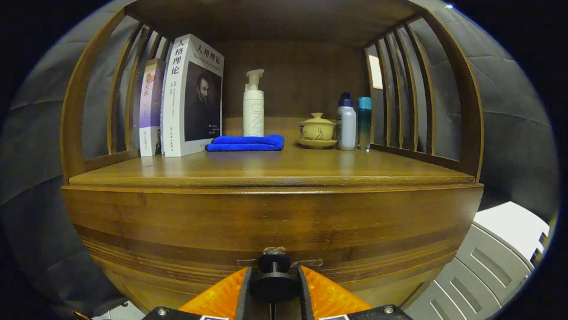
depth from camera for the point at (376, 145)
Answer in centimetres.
Approx. 44.3 cm

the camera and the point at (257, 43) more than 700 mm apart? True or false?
False

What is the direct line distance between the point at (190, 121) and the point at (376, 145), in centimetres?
Approx. 41.3 cm

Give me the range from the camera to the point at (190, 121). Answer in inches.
Approx. 11.6 in

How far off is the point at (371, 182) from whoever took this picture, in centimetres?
Approx. 16.4 cm

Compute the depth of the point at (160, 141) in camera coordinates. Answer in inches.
Approx. 12.7 in

